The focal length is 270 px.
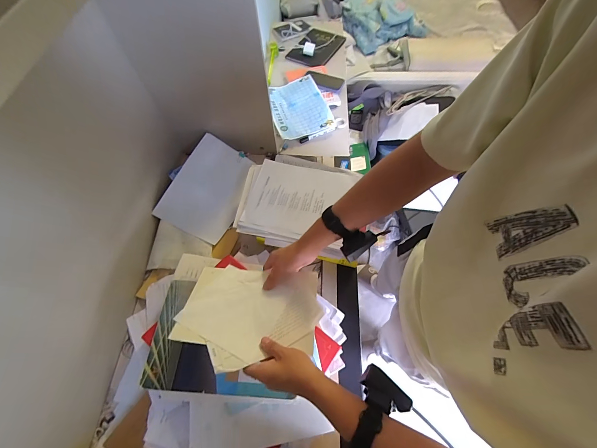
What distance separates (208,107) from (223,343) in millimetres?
638

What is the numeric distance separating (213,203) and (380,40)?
1.566 metres

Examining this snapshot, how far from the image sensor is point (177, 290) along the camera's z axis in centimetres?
59.8

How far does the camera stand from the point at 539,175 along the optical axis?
24.2cm

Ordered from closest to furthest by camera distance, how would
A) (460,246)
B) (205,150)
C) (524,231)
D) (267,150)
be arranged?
(524,231), (460,246), (205,150), (267,150)

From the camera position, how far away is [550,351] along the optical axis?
0.222 meters

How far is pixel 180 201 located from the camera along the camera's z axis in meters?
0.800

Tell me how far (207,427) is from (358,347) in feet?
1.152

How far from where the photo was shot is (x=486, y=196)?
0.310 m

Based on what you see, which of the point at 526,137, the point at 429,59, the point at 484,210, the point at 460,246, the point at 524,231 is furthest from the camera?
the point at 429,59

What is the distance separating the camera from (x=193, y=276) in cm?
67.6

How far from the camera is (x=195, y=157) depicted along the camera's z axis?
795 millimetres

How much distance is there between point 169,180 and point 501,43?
2.051 metres

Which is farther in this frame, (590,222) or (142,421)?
(142,421)

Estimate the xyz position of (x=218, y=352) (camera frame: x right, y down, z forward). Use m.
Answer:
(-0.134, 0.215, 0.455)

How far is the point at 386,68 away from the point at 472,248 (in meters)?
1.573

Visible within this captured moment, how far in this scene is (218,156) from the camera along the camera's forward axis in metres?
0.827

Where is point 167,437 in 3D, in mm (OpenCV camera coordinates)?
(-256, 417, 532)

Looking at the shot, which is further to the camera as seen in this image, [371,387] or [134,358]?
[134,358]

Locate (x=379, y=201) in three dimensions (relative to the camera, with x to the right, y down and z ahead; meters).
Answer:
(0.140, -0.039, 0.470)

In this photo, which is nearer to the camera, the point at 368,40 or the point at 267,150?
the point at 267,150

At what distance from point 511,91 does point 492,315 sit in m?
0.236

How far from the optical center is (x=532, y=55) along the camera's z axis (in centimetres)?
24.7
